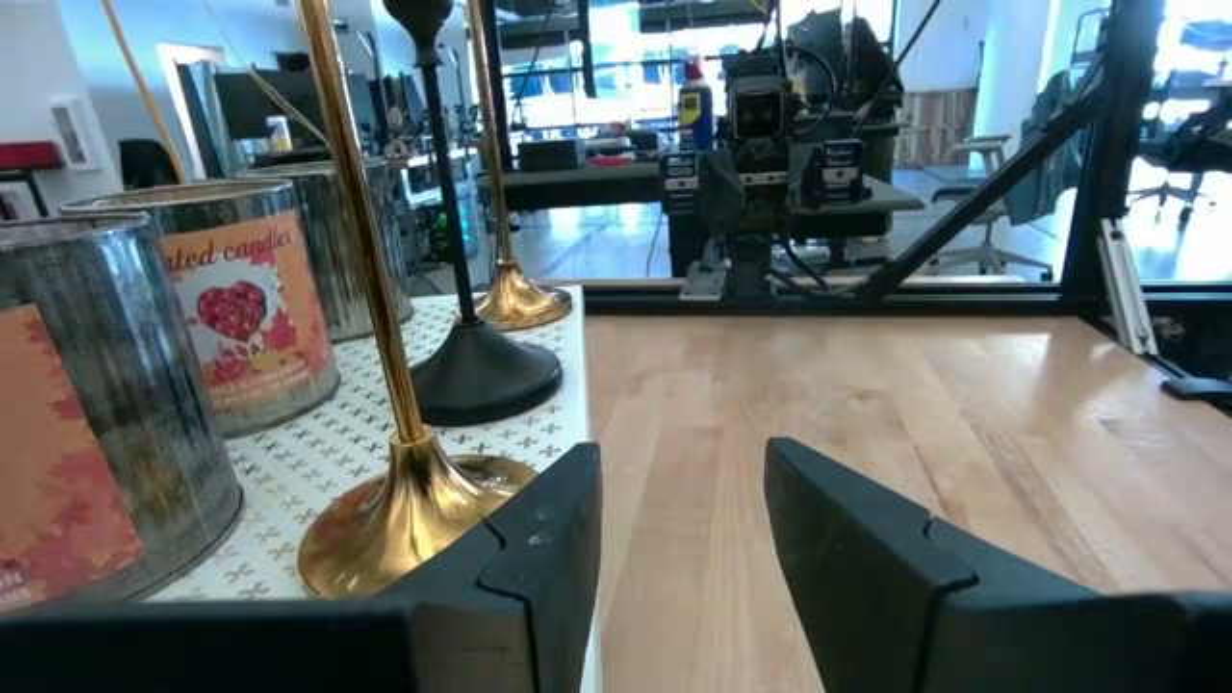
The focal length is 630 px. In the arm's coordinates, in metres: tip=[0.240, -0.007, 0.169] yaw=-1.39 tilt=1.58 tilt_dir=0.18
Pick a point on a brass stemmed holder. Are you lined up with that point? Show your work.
Brass stemmed holder: pixel (412, 509)
Where the gripper would land if lowered vertically: below the image
Offset right in the image ~ -0.062 m
Offset up in the image ~ 0.031 m
Image right, in the arm's axes = (cos(yaw), sin(yaw)) = (cos(-1.39), sin(-1.39)) = (0.180, -0.984)
Image up, in the arm's axes = (-sin(yaw), cos(yaw)) = (0.984, 0.180)
Move = offset right * image right + offset up * image up = -0.062 * (0.180, -0.984) + 0.031 * (0.984, 0.180) = (0.019, 0.067) m
Goal = tip + move = (0.240, -0.007) + (0.019, 0.067) = (0.259, 0.060) m
Distance to move = sqrt(0.019**2 + 0.067**2) = 0.070 m
Lined up (within 0.02 m)? 0.070 >= 0.02, so no
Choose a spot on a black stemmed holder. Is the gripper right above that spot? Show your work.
Black stemmed holder: pixel (489, 376)
Where the gripper would land if lowered vertically: below the image
Offset right in the image ~ -0.062 m
Offset up in the image ~ 0.128 m
Image right, in the arm's axes = (cos(yaw), sin(yaw)) = (cos(-1.39), sin(-1.39)) = (0.180, -0.984)
Image up, in the arm's axes = (-sin(yaw), cos(yaw)) = (0.984, 0.180)
Move = offset right * image right + offset up * image up = -0.062 * (0.180, -0.984) + 0.128 * (0.984, 0.180) = (0.115, 0.084) m
Goal = tip + move = (0.240, -0.007) + (0.115, 0.084) = (0.355, 0.077) m
Distance to move = sqrt(0.115**2 + 0.084**2) = 0.142 m
Lined up (within 0.02 m)? 0.142 >= 0.02, so no
